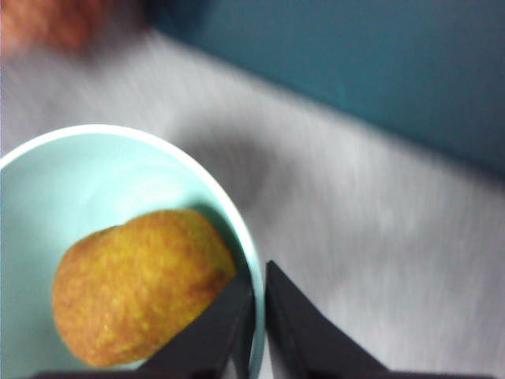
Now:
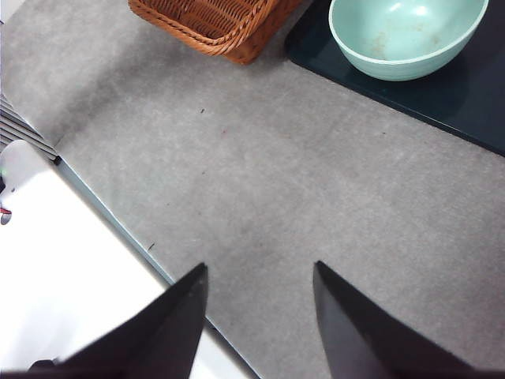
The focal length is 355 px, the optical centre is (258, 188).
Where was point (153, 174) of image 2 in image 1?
out of view
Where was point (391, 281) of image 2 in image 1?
out of view
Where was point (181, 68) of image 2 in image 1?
out of view
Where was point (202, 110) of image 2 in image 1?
hidden
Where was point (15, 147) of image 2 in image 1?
out of view
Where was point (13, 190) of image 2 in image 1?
out of view
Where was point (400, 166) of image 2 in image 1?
[391, 242]
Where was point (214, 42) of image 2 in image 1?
out of view
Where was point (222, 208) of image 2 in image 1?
hidden
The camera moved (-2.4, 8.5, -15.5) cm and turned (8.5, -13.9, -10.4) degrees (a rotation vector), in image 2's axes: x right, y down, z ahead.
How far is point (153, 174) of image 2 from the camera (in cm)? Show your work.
Match in image 1: out of view, so can't triangulate
Depth ≈ 39.4 cm
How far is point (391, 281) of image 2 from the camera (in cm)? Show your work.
Match in image 1: out of view, so can't triangulate
Depth ≈ 27.5 cm
